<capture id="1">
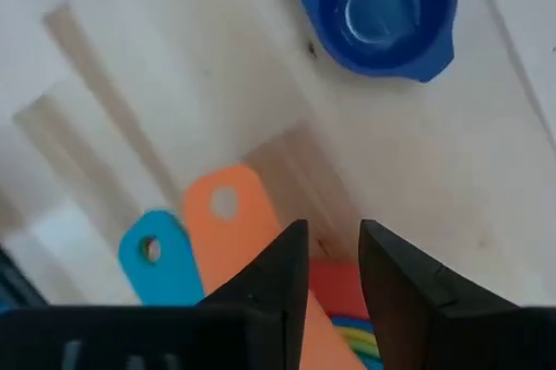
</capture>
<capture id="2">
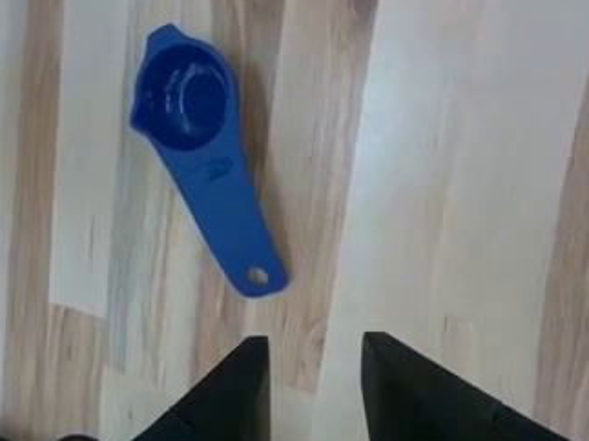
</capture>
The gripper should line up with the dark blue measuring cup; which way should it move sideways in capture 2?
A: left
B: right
A: left
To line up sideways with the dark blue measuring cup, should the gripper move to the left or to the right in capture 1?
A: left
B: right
B: right
